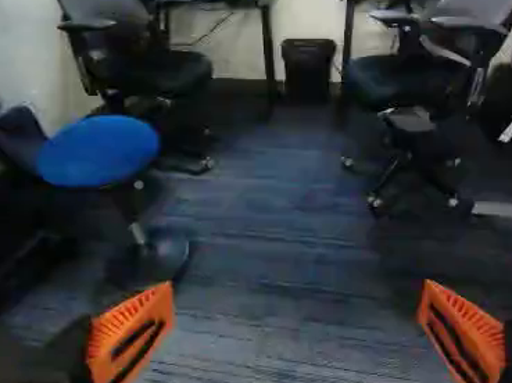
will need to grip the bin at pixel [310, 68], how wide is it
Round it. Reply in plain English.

Width-wise, the bin at pixel [310, 68] comes in at 32 cm.

